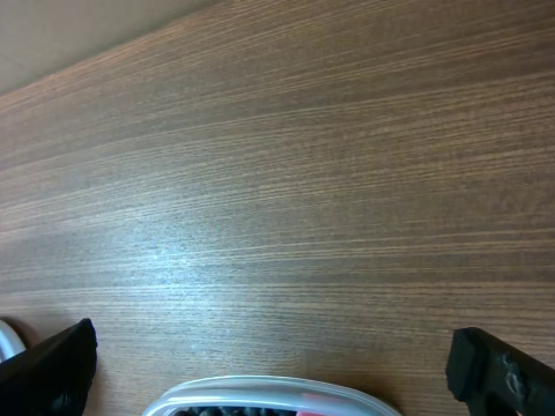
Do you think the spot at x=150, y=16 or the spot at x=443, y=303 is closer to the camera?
spot at x=443, y=303
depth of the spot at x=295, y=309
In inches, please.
10.0
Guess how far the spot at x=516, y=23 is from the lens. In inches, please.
9.0
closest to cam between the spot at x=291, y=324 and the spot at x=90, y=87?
spot at x=291, y=324
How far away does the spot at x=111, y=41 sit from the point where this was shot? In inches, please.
14.7
